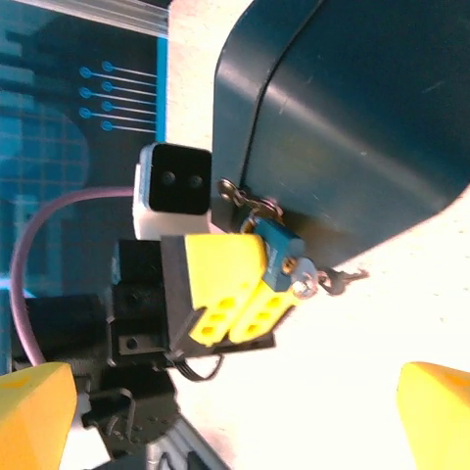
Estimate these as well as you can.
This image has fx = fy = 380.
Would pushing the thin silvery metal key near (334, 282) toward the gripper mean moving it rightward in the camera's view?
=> no
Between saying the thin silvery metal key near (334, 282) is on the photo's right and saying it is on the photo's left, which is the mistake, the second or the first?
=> the second
